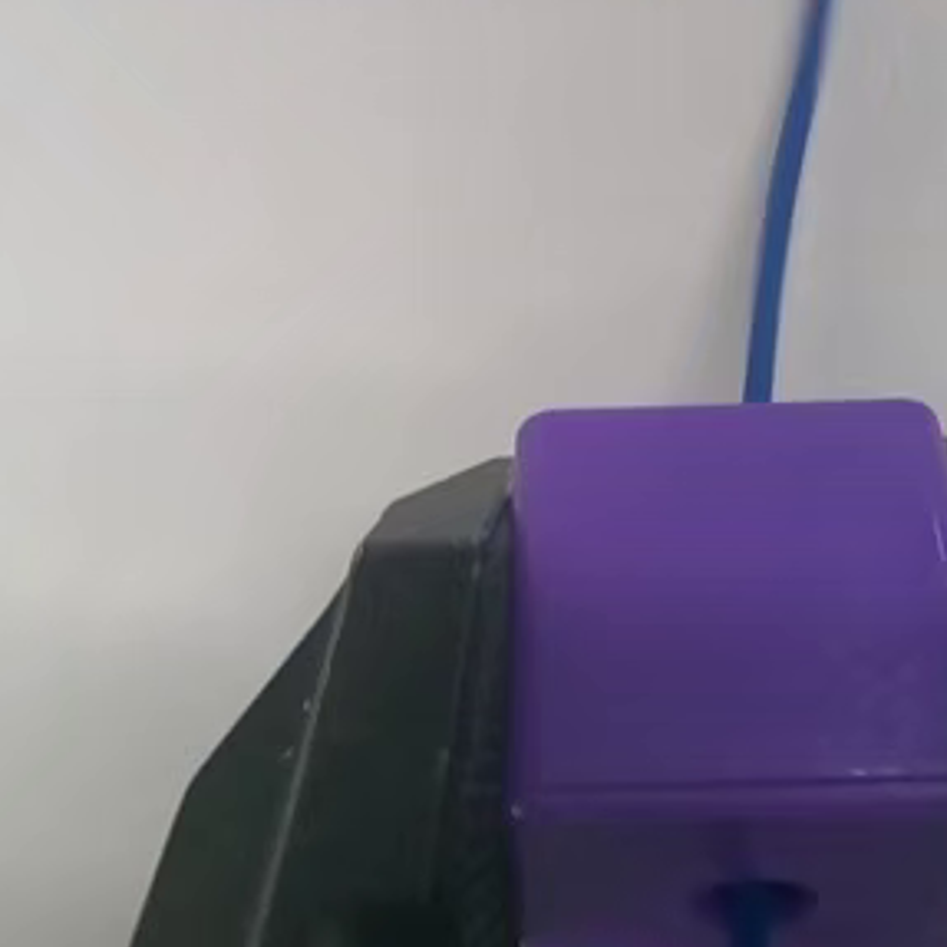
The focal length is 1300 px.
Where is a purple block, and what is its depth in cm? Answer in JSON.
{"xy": [763, 687], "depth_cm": 7.4}
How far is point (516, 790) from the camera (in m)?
0.073
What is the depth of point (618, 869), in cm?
7.7
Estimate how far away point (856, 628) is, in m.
0.075
